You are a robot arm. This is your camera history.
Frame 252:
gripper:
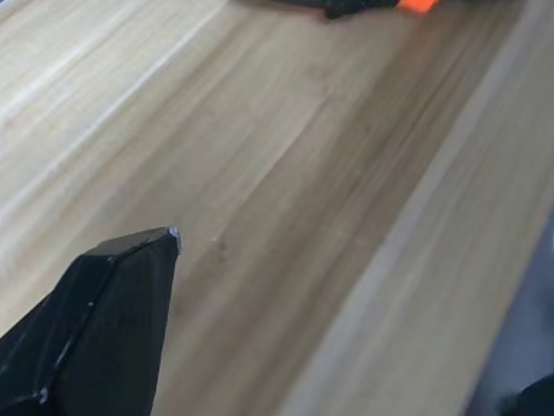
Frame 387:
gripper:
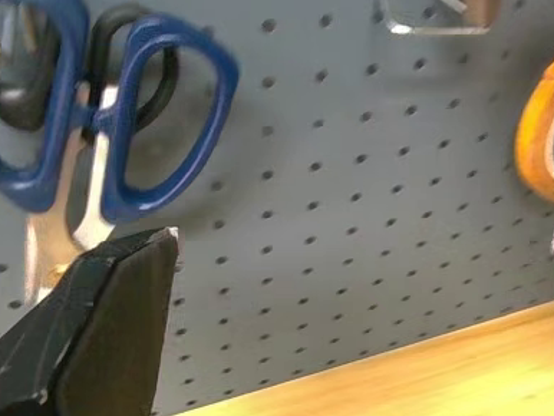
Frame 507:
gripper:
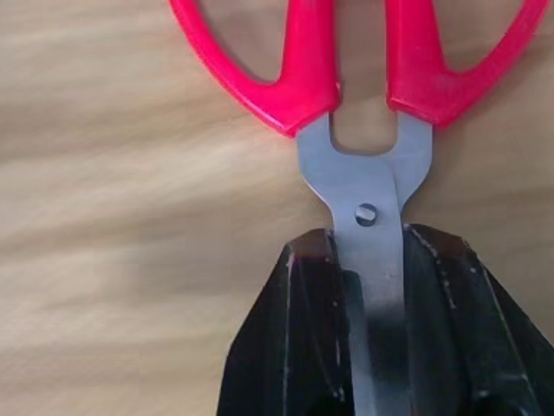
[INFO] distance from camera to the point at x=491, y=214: 109 millimeters
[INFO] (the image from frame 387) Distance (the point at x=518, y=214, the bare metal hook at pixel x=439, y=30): 156 millimeters
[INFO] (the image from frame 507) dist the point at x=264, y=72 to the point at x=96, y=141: 40 millimeters
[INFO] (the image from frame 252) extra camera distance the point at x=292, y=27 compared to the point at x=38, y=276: 65 millimeters
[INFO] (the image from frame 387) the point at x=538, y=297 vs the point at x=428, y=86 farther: the point at x=538, y=297
